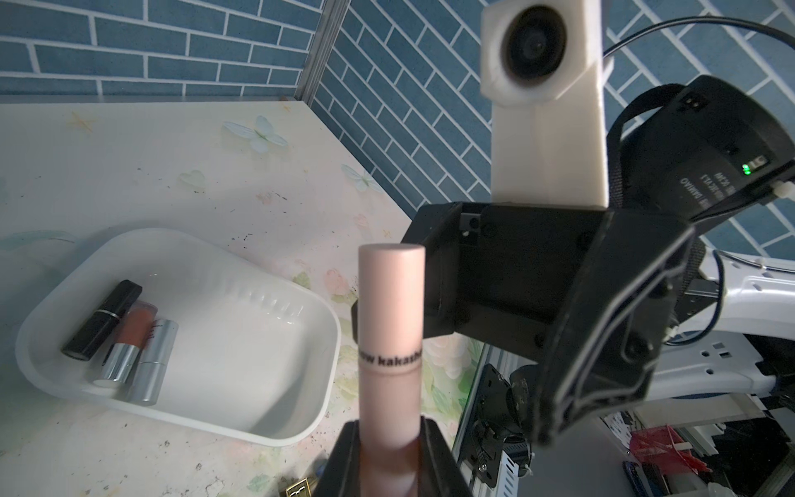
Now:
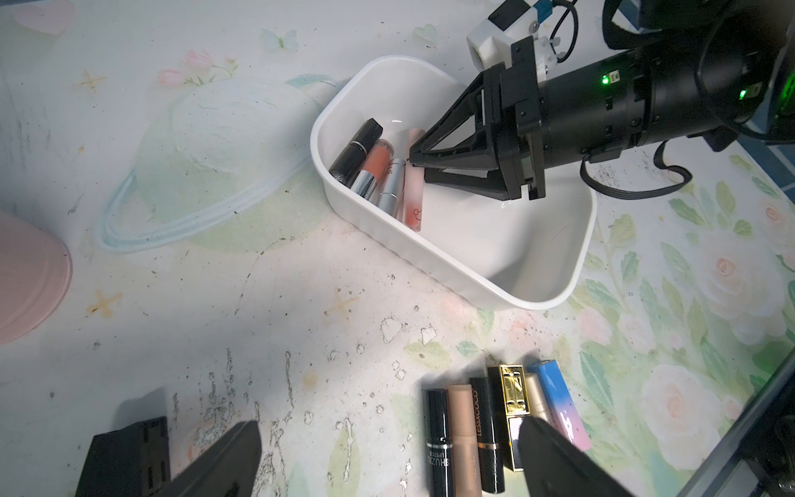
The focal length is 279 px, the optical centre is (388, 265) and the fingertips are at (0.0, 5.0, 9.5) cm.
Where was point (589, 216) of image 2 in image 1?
[337, 336]
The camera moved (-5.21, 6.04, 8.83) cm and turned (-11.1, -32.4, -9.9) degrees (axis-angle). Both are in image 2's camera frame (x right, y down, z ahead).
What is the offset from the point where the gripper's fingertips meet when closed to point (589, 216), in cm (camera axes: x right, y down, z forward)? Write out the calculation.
Same point in image 1: (337, 336)
Lens distortion: small
Without the rotation = (337, 336) rotated by (11.1, 32.4, 9.9) degrees = (492, 286)
Parallax in x = 492 - 589 = -97 px
Pixels from centre = 492 - 388 = 104 px
Depth = (focal length × move right - pixels from centre × move ahead) / parallax = (279 × (-5.21) - 104 × 8.83) / (-97) = (-1453.59 - 918.32) / (-97) = -2371.91 / (-97) = 24.5 cm
Right of the camera ≈ 17.8 cm
Down from the camera ≈ -4.0 cm
Offset = (right, down, depth) - fingertips = (17.8, -4.0, 24.5) - (0.0, 5.0, 9.5) = (17.8, -9.0, 15.0) cm
Between the fingers? no
